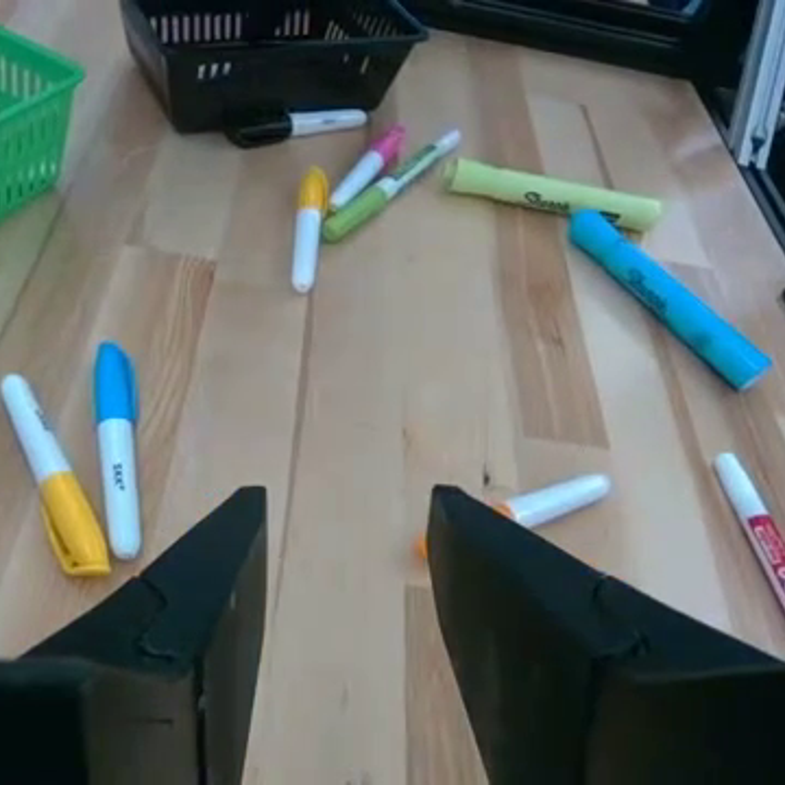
What distance separates the blue-capped marker at (116, 391) from the camera?
10.3 inches.
What distance separates the orange-capped white marker at (315, 182) from the camera?
14.1 inches.
teleop check: sideways distance from claw to the blue-capped marker at (116, 391)?
2.9 inches left.
